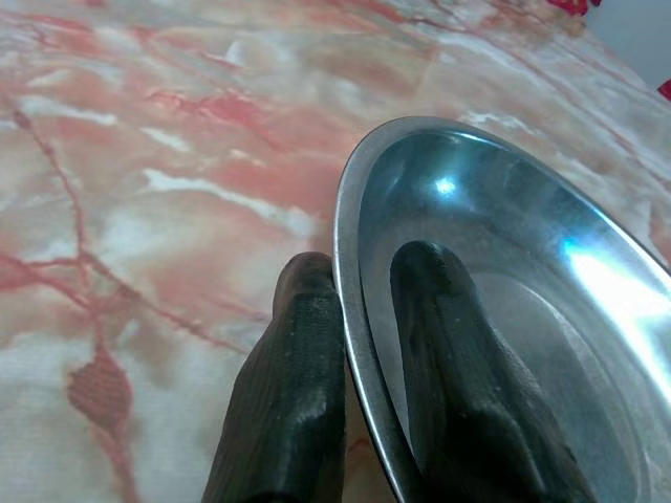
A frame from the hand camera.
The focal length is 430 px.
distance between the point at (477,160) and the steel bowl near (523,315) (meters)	0.069
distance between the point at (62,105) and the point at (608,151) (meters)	0.384
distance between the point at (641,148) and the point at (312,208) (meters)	0.354
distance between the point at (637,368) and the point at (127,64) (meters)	0.280
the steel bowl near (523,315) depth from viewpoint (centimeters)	17.8
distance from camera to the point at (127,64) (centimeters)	21.7
